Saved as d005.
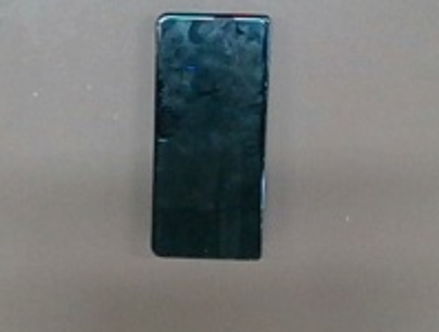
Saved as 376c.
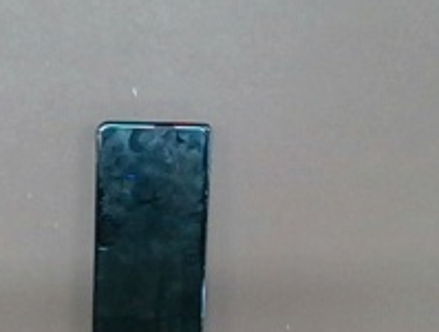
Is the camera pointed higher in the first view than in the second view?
No.

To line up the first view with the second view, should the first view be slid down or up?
Down.

